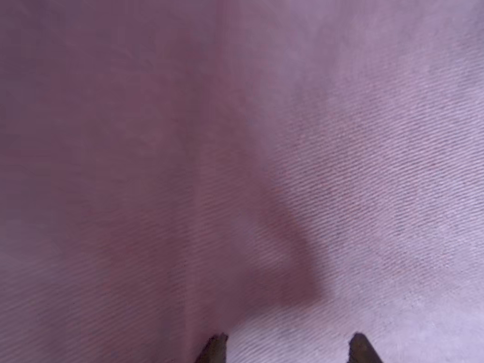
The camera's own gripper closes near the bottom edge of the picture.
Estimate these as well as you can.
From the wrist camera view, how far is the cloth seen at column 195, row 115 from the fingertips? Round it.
7 centimeters
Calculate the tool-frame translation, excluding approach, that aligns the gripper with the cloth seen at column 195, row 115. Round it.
left 3 centimeters, up 6 centimeters
